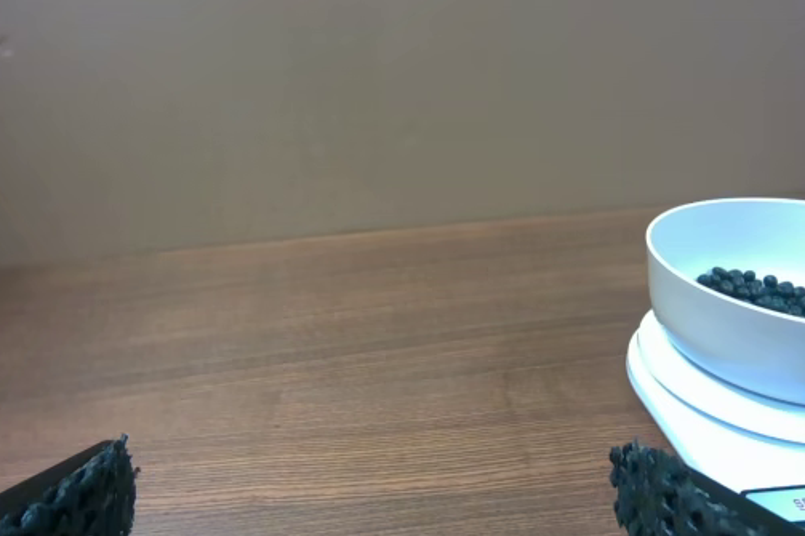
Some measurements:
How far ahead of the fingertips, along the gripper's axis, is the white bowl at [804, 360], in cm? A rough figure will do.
The gripper's remaining advance to be level with the white bowl at [804, 360] is 13 centimeters.
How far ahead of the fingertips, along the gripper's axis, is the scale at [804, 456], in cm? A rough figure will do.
The gripper's remaining advance to be level with the scale at [804, 456] is 13 centimeters.
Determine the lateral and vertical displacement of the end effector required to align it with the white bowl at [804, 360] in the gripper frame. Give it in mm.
The alignment correction needed for the white bowl at [804, 360] in the gripper's frame is 195 millimeters to the right and 64 millimeters down.
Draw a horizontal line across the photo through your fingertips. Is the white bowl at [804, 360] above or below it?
In the photo, the white bowl at [804, 360] is above the fingertips.
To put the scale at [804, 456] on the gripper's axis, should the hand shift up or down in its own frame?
In the gripper's frame, the vertical direction toward the scale at [804, 456] is down.
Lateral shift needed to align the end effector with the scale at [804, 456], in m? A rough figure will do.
The side-to-side move that centers the gripper on the scale at [804, 456] is 0.21 meters to the right.
